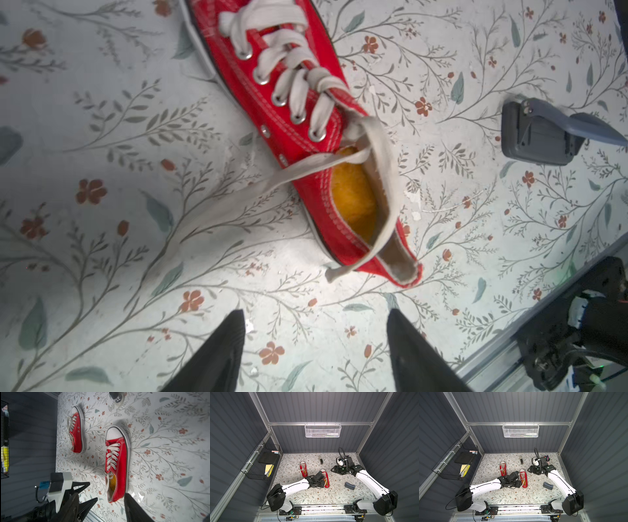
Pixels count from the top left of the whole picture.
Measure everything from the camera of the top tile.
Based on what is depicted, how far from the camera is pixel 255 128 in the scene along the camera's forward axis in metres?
0.173

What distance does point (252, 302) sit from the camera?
0.566ft

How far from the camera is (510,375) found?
25.1 cm

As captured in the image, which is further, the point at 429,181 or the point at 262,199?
the point at 429,181

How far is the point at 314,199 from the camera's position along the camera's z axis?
0.135 meters

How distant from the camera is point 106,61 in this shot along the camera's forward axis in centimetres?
14.7

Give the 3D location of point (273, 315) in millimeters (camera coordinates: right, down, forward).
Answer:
(-33, 90, 177)

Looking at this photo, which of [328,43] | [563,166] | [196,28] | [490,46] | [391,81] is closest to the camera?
[196,28]

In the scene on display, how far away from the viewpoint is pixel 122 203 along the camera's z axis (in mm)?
149

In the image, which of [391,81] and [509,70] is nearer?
[391,81]

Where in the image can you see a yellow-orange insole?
[354, 200]

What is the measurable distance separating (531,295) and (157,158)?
406 millimetres

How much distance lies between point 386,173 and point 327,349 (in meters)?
0.158

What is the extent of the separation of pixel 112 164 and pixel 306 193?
0.133 meters

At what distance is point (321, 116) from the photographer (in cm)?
11.7

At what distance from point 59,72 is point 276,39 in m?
0.142

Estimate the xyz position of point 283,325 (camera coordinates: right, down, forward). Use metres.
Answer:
(-0.024, 0.099, 0.179)

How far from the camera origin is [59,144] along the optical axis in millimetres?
140
